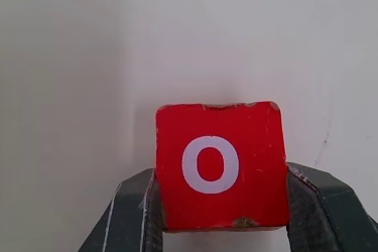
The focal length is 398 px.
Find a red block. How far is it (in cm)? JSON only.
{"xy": [220, 166], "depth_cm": 9.6}
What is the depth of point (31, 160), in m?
0.11
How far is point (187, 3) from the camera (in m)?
0.12
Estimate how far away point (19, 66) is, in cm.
11.0
